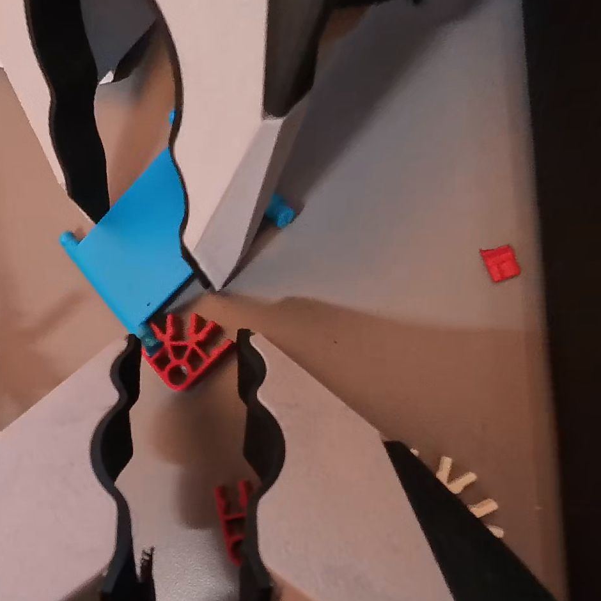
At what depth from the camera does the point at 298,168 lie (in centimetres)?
16.5

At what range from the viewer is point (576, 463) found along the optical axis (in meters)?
0.127

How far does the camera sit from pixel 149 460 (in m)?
0.150

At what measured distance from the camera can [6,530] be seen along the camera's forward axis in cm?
6.4

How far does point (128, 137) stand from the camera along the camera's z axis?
0.587ft

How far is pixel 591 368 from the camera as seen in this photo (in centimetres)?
12.9

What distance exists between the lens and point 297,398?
0.106 m

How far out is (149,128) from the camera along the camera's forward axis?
0.584 ft

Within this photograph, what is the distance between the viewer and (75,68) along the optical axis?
0.421 feet
